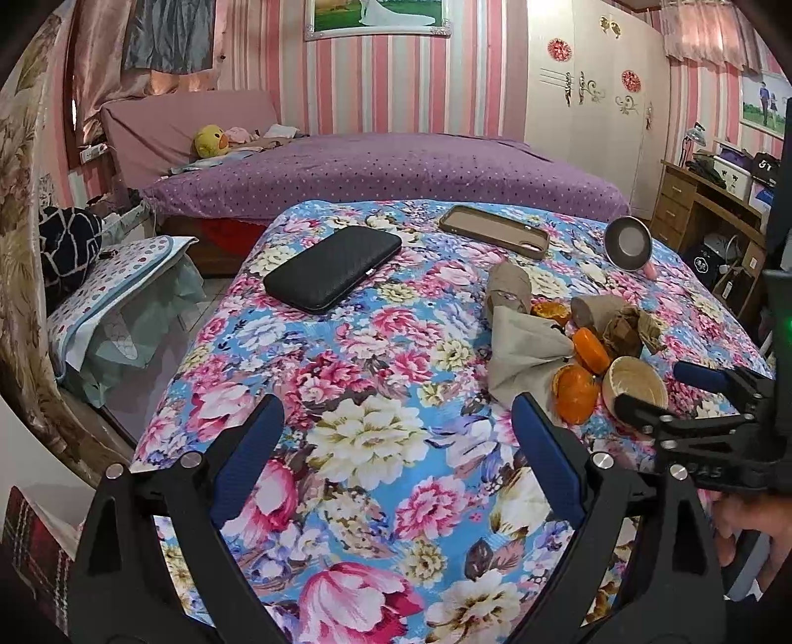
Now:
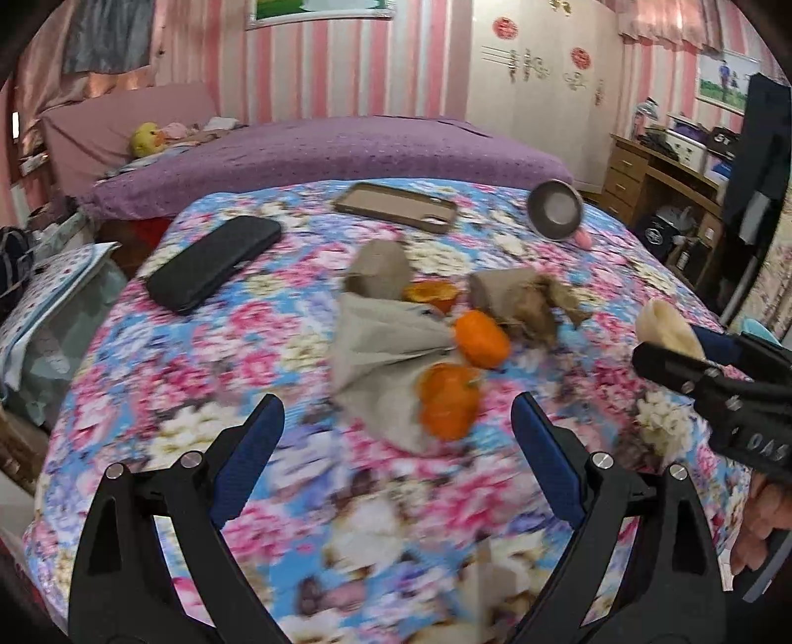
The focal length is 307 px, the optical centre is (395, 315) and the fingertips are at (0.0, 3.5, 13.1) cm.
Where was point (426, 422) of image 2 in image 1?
[557, 412]
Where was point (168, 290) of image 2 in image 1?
[297, 288]
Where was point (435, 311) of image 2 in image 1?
[559, 326]
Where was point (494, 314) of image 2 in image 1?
[596, 332]
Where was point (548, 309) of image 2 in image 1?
[635, 334]
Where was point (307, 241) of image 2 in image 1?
[426, 257]
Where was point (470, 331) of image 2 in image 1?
[586, 344]
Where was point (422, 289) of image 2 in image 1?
[544, 308]
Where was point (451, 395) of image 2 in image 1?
[579, 389]
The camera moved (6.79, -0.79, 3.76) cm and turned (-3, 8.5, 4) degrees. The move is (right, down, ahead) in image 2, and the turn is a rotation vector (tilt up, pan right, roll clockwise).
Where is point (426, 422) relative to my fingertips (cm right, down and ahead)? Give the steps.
Match in image 1: (557, 412)
Lens distortion: too large to triangulate
Estimated depth ≈ 14.4 cm
Right of the camera ≈ 1.5 cm
Down from the camera ≈ 5.2 cm
Offset = (right, down, depth) − fingertips = (1.5, 5.2, 14.4) − (0.0, 3.5, 13.1) = (1.5, 1.7, 1.3) cm
Would closing now pinch that exact spot? no
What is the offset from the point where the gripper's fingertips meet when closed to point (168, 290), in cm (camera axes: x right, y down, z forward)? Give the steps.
Match in image 1: (297, 288)
Lens distortion: too large to triangulate
Estimated depth ≈ 21.0 cm
Right of the camera ≈ -19.5 cm
Down from the camera ≈ -2.2 cm
Offset = (right, down, depth) − fingertips = (-19.5, -2.2, 21.0) − (0.0, 3.5, 13.1) = (-19.5, -5.7, 7.9) cm
Would closing now pinch that exact spot? no
